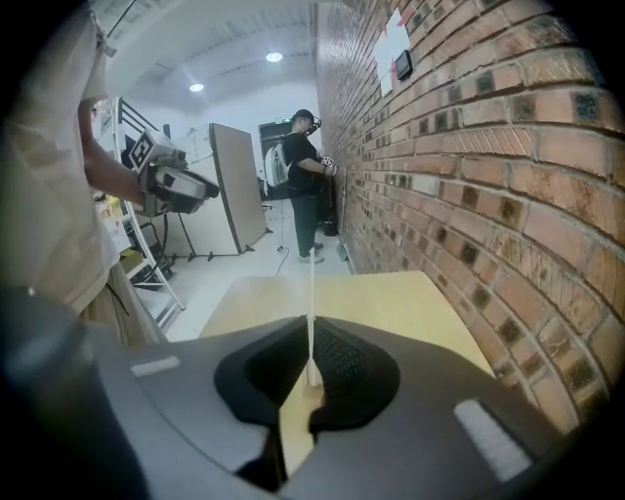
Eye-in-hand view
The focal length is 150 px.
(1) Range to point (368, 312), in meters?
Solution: Depth: 0.313 meters.
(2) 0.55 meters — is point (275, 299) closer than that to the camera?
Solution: Yes
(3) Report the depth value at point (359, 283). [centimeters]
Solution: Estimated at 39.6 centimeters.
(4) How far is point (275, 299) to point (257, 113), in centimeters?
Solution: About 628.2 centimeters, straight-line.
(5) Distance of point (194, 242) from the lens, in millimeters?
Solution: Approximately 1921 millimeters.
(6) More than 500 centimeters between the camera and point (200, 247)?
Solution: No
